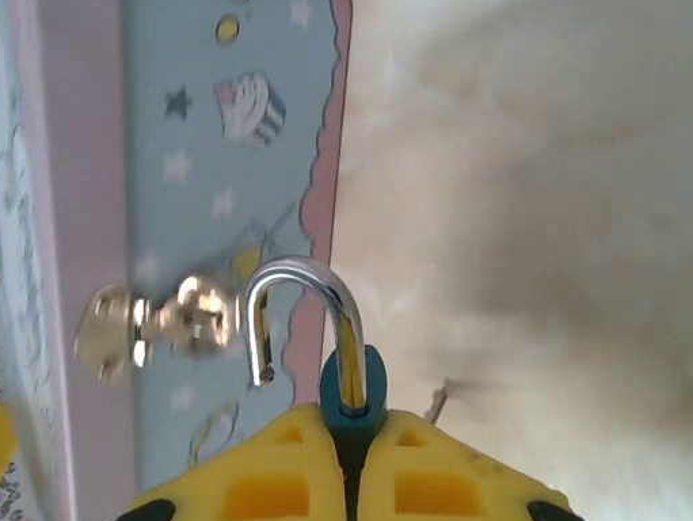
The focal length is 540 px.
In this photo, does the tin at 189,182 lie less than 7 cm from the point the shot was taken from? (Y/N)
N
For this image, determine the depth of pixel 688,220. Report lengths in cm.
Its depth is about 8.4 cm.
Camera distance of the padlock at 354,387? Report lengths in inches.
Depth: 3.3 in.
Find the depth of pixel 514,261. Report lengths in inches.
Looks like 4.4 in.
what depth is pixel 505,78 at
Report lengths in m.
About 0.105 m from the camera.
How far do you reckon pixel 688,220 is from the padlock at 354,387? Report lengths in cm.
Just about 6.0 cm.
